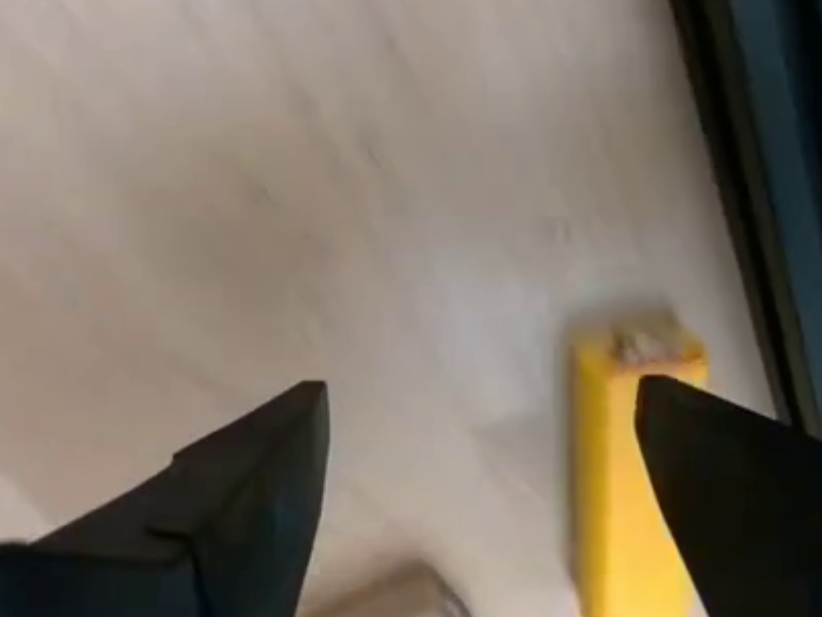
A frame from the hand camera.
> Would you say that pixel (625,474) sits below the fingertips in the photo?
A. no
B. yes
B.
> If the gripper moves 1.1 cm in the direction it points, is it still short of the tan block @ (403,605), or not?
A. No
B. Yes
B.
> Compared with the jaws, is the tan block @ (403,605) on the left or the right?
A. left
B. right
A.
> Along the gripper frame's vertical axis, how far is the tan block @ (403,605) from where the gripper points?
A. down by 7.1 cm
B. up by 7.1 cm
A.
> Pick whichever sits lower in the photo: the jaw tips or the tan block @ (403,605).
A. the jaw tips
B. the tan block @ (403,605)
B.
